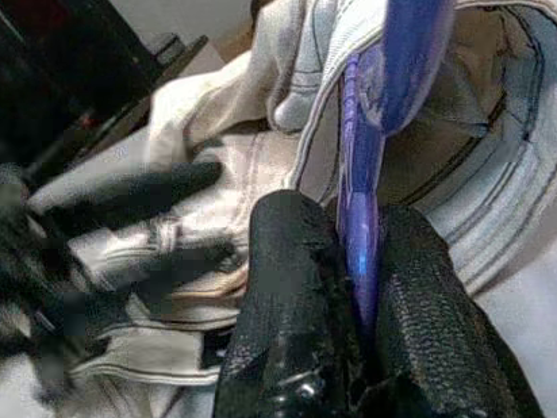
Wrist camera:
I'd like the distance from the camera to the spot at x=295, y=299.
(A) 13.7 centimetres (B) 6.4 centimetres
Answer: B
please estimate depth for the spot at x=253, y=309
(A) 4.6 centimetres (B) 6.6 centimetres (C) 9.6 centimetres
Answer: B
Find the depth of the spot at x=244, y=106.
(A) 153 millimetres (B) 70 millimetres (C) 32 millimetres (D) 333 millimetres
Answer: D
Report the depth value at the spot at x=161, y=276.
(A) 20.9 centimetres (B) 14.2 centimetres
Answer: A
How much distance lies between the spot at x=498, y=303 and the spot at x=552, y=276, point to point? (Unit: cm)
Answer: 2.1 centimetres
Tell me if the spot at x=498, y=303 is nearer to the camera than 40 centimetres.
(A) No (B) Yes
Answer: B
